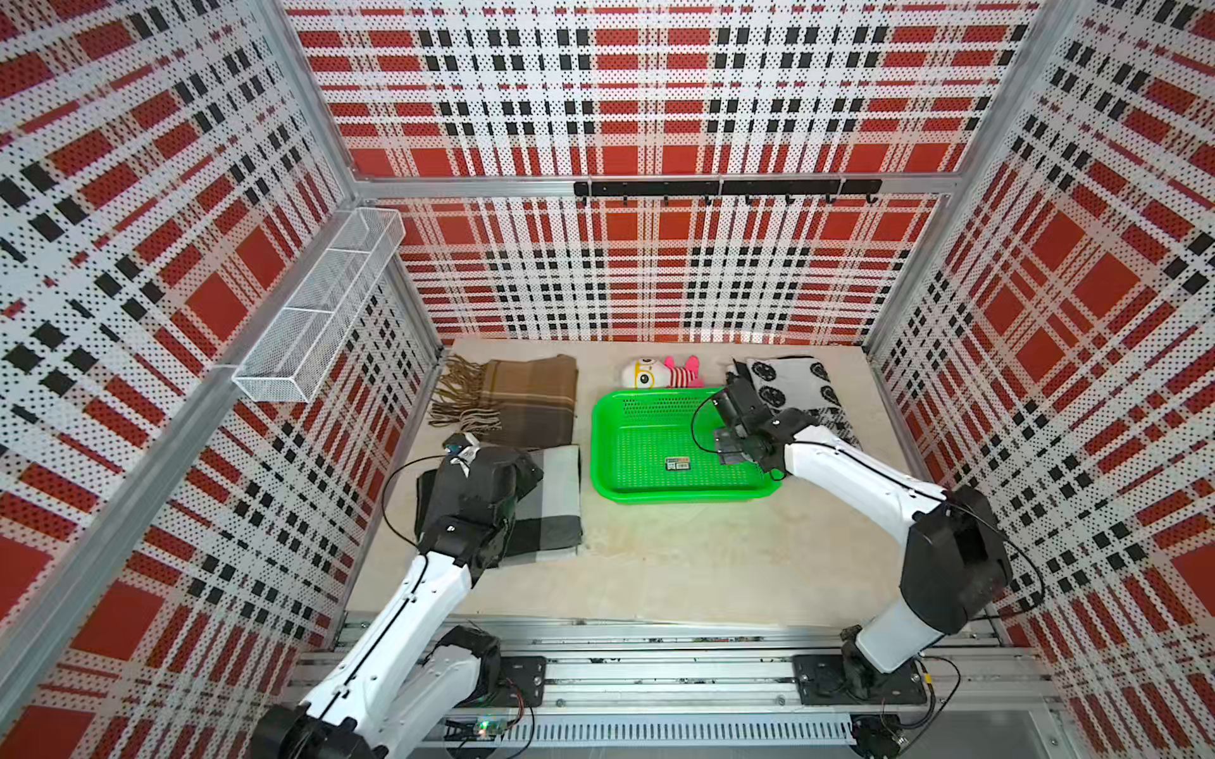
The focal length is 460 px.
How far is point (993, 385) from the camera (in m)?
0.869
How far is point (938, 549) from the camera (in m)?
0.438
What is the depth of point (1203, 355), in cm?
54.8
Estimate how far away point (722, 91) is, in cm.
80.0
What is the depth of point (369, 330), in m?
0.998
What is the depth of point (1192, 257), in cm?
55.7
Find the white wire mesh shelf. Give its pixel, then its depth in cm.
(278, 366), 69.0 cm
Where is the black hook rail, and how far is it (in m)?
(704, 189), 0.903 m
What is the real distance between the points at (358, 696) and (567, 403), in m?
0.733
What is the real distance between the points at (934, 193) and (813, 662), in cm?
93.0
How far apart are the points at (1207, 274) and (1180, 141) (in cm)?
17.1
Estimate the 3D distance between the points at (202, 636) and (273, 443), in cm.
26.7
